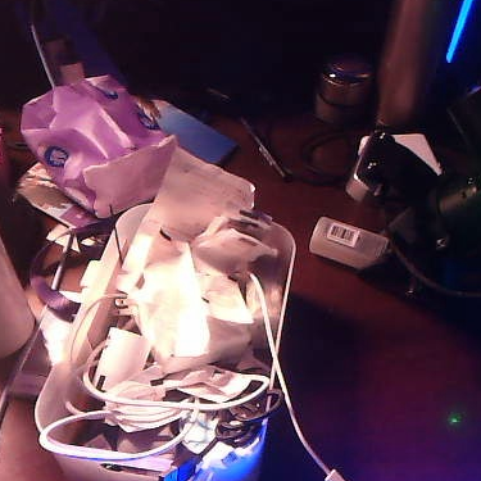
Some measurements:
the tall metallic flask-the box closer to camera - the box
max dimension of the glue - 7.5cm
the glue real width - 3.8cm
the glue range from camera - 57.3cm
